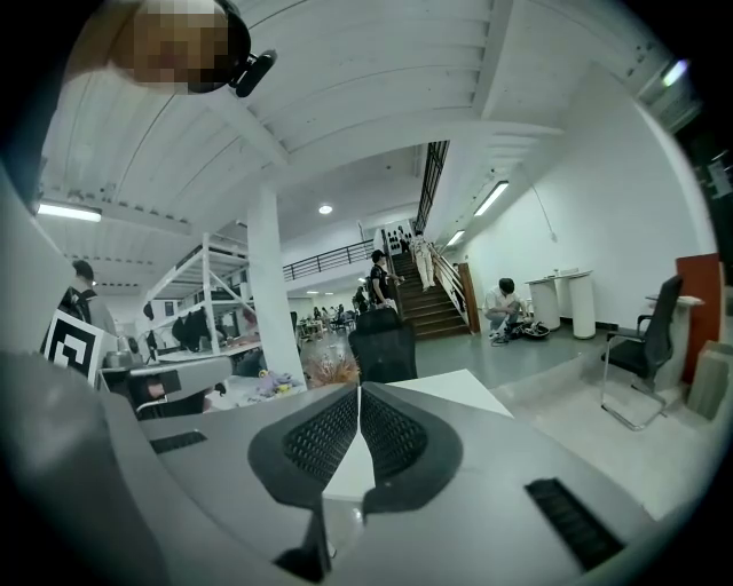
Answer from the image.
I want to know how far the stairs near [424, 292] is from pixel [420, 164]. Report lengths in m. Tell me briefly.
Around 4.35 m, point to point.

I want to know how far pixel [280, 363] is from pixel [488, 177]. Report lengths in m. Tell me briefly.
Around 3.90 m, point to point.

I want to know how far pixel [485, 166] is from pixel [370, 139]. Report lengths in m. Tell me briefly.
Around 1.92 m, point to point.

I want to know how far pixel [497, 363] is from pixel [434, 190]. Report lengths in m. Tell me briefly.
Around 3.33 m, point to point.

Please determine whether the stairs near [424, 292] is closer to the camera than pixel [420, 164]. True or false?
True

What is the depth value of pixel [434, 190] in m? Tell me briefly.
Roughly 3.13 m from the viewpoint.

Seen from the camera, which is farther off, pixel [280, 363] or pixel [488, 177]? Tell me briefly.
That's pixel [488, 177].

